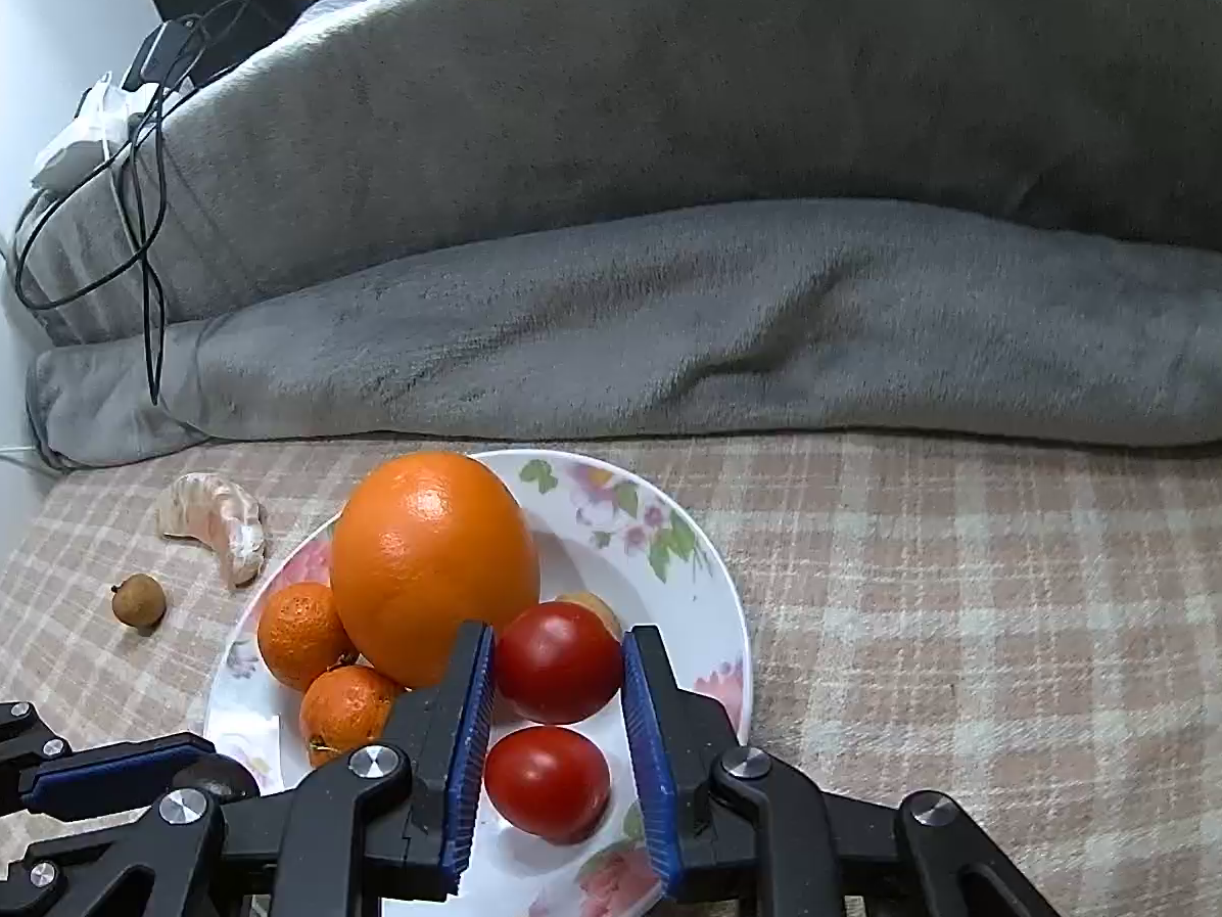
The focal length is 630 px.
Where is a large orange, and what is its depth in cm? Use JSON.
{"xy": [430, 545], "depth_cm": 16.8}
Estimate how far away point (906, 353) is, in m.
0.200
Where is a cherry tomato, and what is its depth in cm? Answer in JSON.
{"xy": [555, 651], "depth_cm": 11.4}
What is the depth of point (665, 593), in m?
0.182
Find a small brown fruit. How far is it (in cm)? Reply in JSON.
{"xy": [140, 601], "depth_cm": 26.9}
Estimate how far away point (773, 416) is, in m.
0.236
